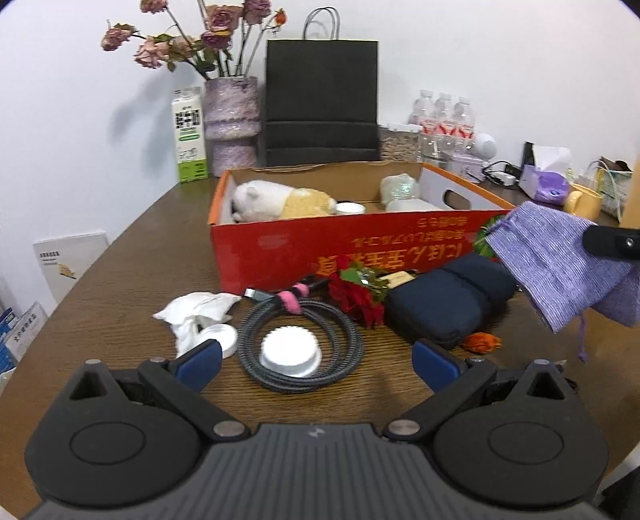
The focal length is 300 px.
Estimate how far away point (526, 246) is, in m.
0.17
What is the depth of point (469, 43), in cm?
59.0
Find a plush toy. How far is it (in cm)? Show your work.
Position in the image: (259, 201)
Endpoints: (233, 202), (328, 195)
Apparent size = √((328 - 233)² + (202 - 195)²) = 95 px
Real size ≈ 11.0 cm
Depth = focal length · real size / apparent size = 300 · 11.0 / 95 = 34.7 cm
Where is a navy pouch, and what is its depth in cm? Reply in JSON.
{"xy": [450, 300], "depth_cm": 21.1}
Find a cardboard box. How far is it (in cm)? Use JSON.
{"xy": [259, 255], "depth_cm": 24.3}
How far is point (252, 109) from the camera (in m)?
0.60
